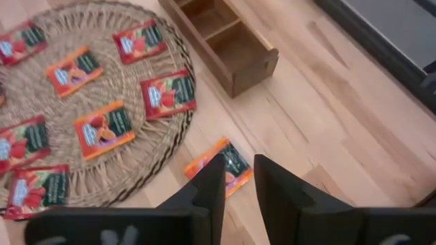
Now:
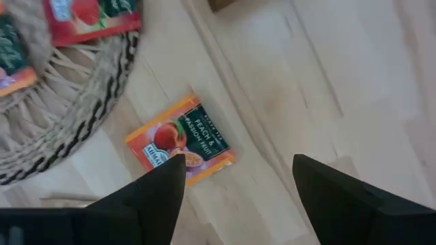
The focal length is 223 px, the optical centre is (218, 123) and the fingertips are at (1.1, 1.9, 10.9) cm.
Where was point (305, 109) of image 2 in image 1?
[288, 141]
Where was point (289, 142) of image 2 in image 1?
[282, 159]
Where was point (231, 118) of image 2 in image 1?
[248, 149]
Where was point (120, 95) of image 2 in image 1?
[181, 143]
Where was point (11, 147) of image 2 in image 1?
[104, 183]
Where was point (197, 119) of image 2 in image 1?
[228, 151]
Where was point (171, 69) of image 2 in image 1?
[211, 127]
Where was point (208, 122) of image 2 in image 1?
[235, 152]
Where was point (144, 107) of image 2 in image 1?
[195, 150]
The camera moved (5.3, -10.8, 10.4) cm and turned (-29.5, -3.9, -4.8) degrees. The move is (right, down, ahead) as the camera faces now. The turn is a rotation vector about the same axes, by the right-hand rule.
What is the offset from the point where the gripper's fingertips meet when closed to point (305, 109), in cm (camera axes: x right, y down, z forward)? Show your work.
Match in image 1: (288, 141)
Lens distortion: small
With the camera's turn undone = (288, 141) rotated by (29.5, 3.9, 4.8) degrees = (316, 26)
Disparity in y = 26 - 109 = -83 px
Pixels from centre = 26 - 123 = -97 px
Depth = (focal length * move down - pixels from centre * move ahead) / disparity = (223 * (-10.8) - (-97) * 10.4) / (-83) = (-2408.4 - (-1008.8)) / (-83) = -1399.6 / (-83) = 16.9 cm
Right of the camera = (x - centre x) * depth / focal length = (305 - 218) * 16.9 / 223 = 6.6 cm
Down from the camera = (y - centre y) * depth / focal length = (109 - 123) * 16.9 / 223 = -1.1 cm
From the fingertips = (right, down, depth) - fingertips = (6.6, -1.1, 16.9) - (1.1, 1.9, 10.9) = (5.5, -3.0, 6.0) cm
Between the fingers? no
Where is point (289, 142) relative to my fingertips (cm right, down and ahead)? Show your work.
Match in image 1: (282, 159)
Lens distortion: small
With the camera's turn undone = (282, 159) rotated by (29.5, 3.9, 4.8) degrees = (304, 47)
Disparity in y = 47 - 142 = -95 px
Pixels from centre = 47 - 123 = -76 px
Depth = (focal length * move down - pixels from centre * move ahead) / disparity = (223 * (-10.8) - (-76) * 10.4) / (-95) = (-2408.4 - (-790.4)) / (-95) = -1618 / (-95) = 17.0 cm
Right of the camera = (x - centre x) * depth / focal length = (289 - 218) * 17.0 / 223 = 5.4 cm
Down from the camera = (y - centre y) * depth / focal length = (142 - 123) * 17.0 / 223 = 1.4 cm
From the fingertips = (right, down, depth) - fingertips = (5.4, 1.4, 17.0) - (1.1, 1.9, 10.9) = (4.3, -0.5, 6.1) cm
Between the fingers? no
